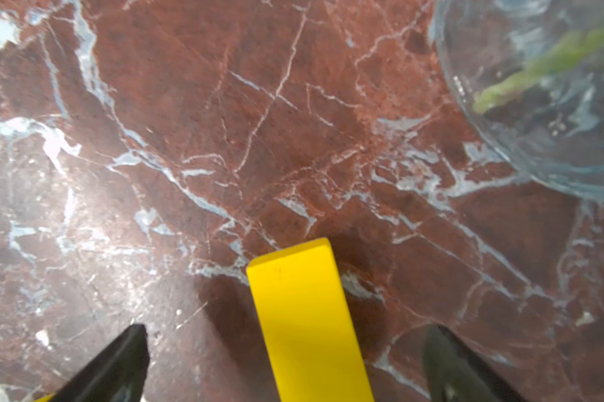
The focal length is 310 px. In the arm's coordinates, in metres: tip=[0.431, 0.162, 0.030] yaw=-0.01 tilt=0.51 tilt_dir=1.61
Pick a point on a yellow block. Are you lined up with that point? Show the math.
Yellow block: at (316, 360)
Going straight down, the gripper lands at: (287, 322)
Gap right in the image ≈ 0.010 m
Gap up in the image ≈ -0.012 m
Image right, in the arm's axes = (cos(yaw), sin(yaw)) = (cos(-0.01), sin(-0.01)) = (1.000, -0.010)
Image up, in the arm's axes = (-sin(yaw), cos(yaw)) = (0.010, 1.000)
Move = gap right · image right + gap up · image up = 0.010 · (1.000, -0.010) + (-0.012) · (0.010, 1.000) = (0.010, -0.012) m
Goal = tip + move = (0.431, 0.162) + (0.010, -0.012) = (0.441, 0.150) m
Length of the move = √(0.010² + (-0.012)²) = 0.016 m
Lined up (within 0.02 m)? 0.016 < 0.02, so yes
